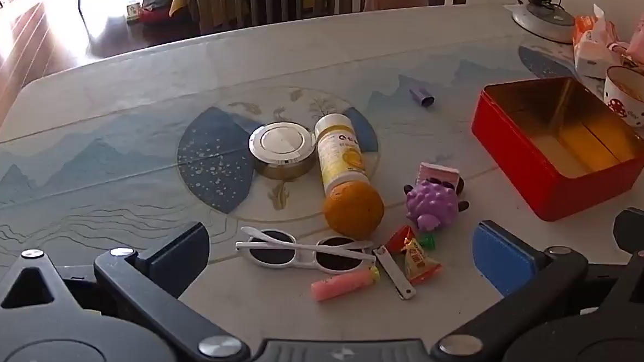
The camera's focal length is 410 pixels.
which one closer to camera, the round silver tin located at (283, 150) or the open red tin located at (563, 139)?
round silver tin
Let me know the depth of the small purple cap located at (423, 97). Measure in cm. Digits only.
55.4
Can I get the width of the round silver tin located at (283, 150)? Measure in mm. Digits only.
70
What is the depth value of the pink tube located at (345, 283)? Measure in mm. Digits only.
327
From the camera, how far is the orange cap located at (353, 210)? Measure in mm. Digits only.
354
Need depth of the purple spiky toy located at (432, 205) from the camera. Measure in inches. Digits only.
14.3
